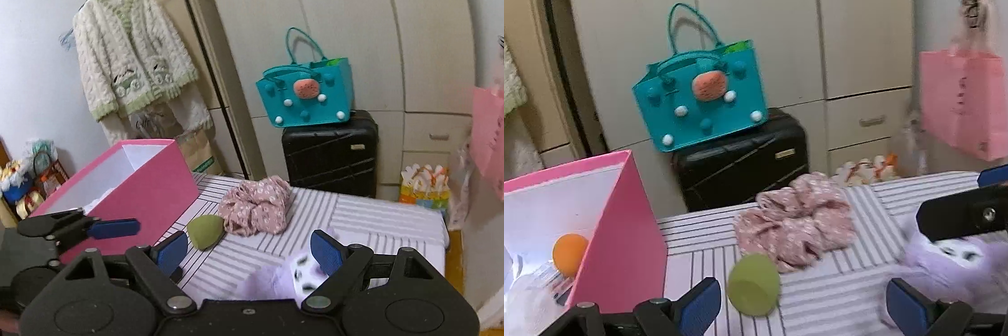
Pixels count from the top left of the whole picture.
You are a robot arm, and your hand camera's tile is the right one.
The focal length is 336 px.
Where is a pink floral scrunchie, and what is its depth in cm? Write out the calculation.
Position in the image: (797, 227)
Edge pixels: (739, 250), (848, 202)
Size in the image = √((848 - 739)² + (250 - 202)²) = 119 px
Actual size ≈ 10.1 cm
Distance = focal length · actual size / size in the image = 336 · 10.1 / 119 = 28.5 cm
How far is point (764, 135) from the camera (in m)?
0.819
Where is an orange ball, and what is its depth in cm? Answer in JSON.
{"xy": [569, 252], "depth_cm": 23.9}
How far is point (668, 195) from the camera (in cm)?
104.1
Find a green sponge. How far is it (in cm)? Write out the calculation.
Position in the image: (755, 285)
Edge pixels: (753, 252), (753, 316)
Size in the image = 316 - 252 = 64 px
Actual size ≈ 4.8 cm
Distance = focal length · actual size / size in the image = 336 · 4.8 / 64 = 25.2 cm
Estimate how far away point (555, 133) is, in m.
0.890
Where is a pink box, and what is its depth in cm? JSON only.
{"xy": [626, 215], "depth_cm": 21.4}
